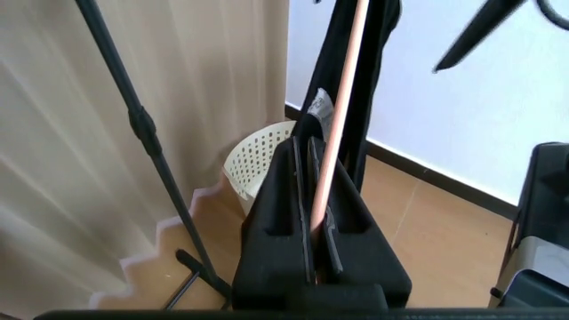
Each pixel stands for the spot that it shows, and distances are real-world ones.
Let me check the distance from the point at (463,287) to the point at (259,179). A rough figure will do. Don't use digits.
thirty-seven inches
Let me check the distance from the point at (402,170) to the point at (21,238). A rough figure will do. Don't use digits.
sixty inches
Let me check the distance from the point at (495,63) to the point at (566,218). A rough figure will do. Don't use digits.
thirty-one inches
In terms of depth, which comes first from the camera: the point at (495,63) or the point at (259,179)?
the point at (495,63)
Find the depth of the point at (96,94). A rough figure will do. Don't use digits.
twenty-six inches
